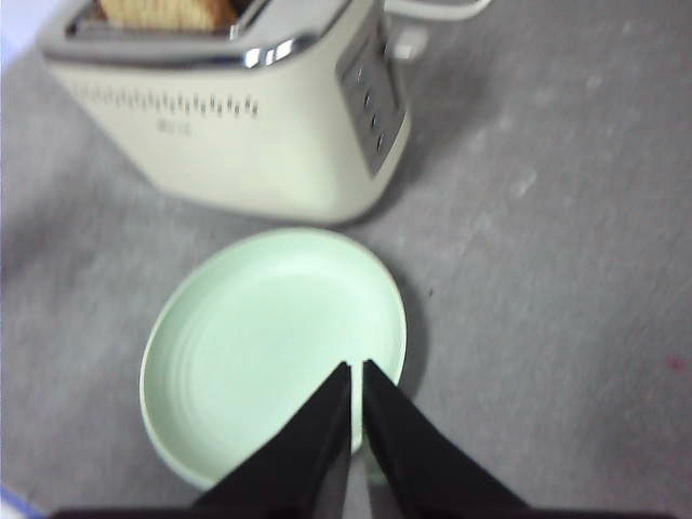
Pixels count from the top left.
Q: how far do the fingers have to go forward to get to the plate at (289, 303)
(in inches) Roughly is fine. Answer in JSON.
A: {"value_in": 10}
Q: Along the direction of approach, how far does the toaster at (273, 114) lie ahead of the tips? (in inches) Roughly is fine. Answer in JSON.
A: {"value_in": 8}
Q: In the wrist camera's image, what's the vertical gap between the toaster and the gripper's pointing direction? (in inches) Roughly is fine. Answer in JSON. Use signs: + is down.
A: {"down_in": -2}
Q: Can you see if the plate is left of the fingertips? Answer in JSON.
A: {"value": true}
